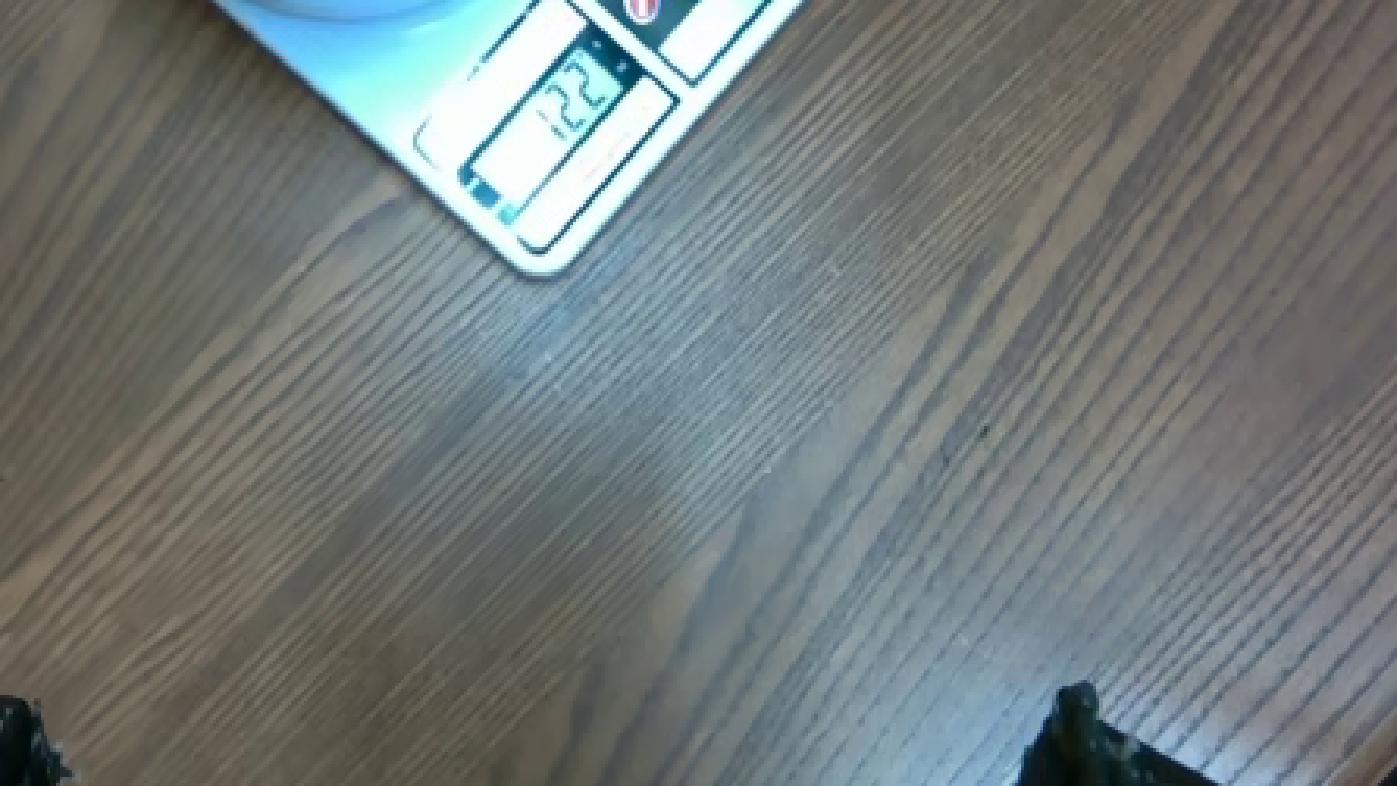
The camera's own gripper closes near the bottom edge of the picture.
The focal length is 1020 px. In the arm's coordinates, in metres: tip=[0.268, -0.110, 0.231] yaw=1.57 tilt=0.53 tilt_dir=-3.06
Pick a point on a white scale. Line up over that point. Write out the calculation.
White scale: pixel (527, 51)
Going straight down, the gripper lands at: (582, 552)
Offset right in the picture: about -0.017 m
Offset up in the picture: about 0.158 m
Picture right, in the arm's axes = (cos(yaw), sin(yaw)) = (cos(1.57), sin(1.57)) = (0.001, 1.000)
Picture up, in the arm's axes = (-sin(yaw), cos(yaw)) = (-1.000, 0.001)
Move = offset right * picture right + offset up * picture up = -0.017 * (0.001, 1.000) + 0.158 * (-1.000, 0.001) = (-0.158, -0.017) m
New position = tip + move = (0.268, -0.110) + (-0.158, -0.017) = (0.110, -0.127) m
Distance to move = sqrt((-0.158)^2 + (-0.017)^2) = 0.159 m
Lined up already (within 0.02 m)? 0.159 >= 0.02, so no
